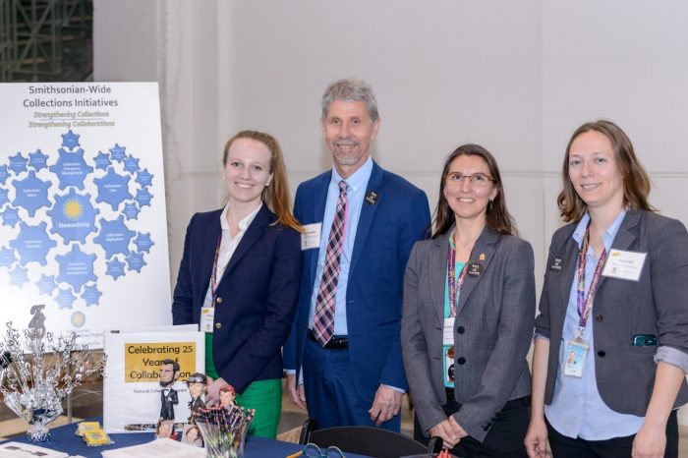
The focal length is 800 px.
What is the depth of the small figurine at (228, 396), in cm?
203.1
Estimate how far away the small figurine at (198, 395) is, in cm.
226.0
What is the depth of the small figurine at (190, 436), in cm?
223.9
